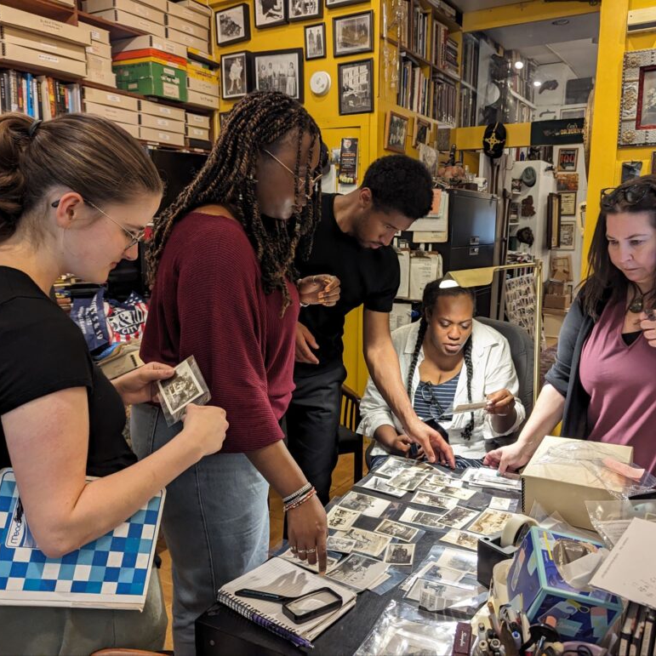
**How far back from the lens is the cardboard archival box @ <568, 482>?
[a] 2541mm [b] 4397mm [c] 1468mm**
c

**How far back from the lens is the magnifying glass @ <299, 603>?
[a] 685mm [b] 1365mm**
b

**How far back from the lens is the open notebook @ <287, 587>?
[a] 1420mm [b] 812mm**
a

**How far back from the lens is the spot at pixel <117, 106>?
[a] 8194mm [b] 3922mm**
b

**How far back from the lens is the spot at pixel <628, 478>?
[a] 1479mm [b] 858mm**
a

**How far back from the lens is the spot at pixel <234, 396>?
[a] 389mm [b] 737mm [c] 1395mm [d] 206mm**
c

